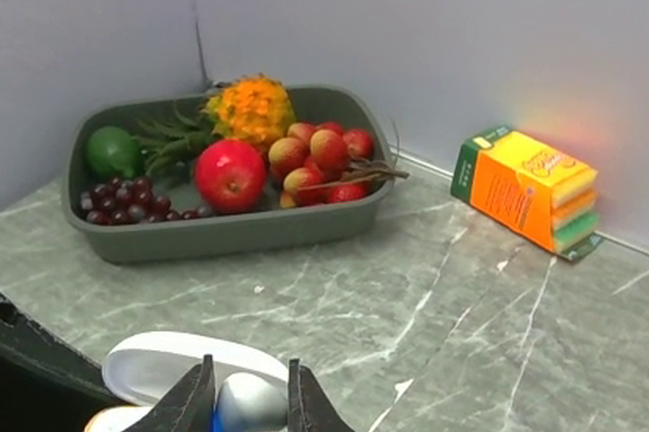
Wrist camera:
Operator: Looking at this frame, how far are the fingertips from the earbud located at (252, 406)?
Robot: ~0.7cm
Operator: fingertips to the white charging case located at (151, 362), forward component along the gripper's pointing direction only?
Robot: ~1.1cm
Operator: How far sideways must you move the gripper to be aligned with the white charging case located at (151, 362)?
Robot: left 2.6cm
